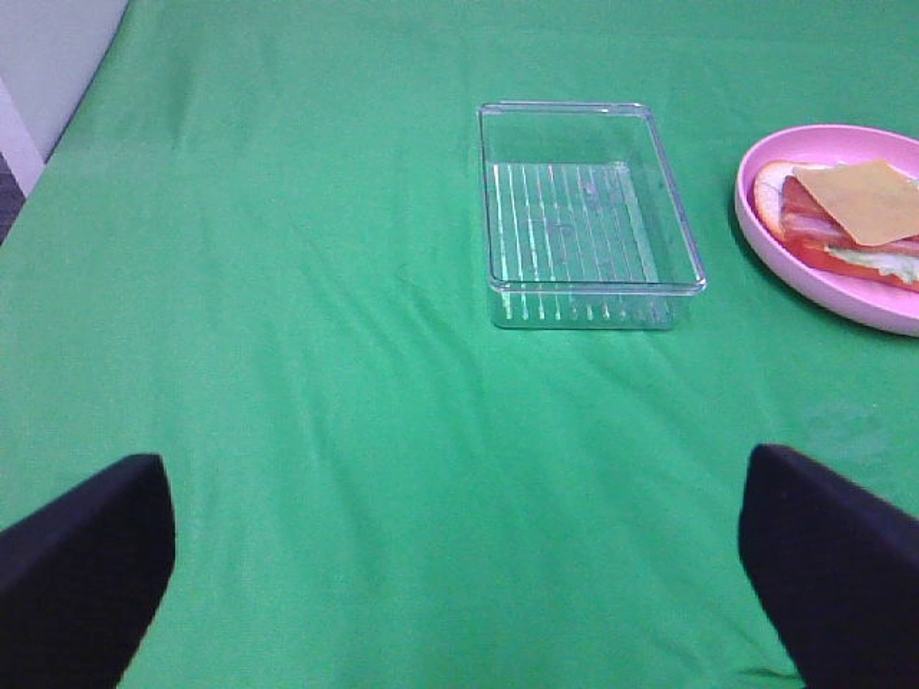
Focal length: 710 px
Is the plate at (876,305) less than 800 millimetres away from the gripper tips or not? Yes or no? yes
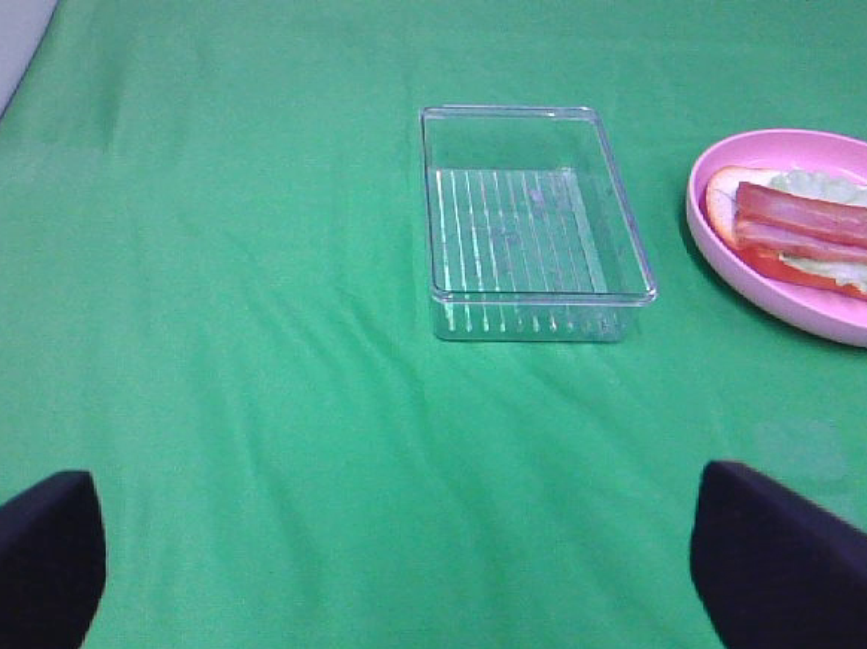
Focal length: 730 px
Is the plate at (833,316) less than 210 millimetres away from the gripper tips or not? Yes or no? no
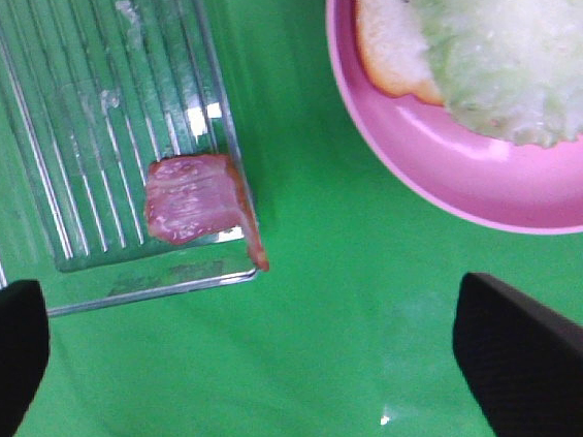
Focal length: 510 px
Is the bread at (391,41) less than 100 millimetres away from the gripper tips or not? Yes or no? no
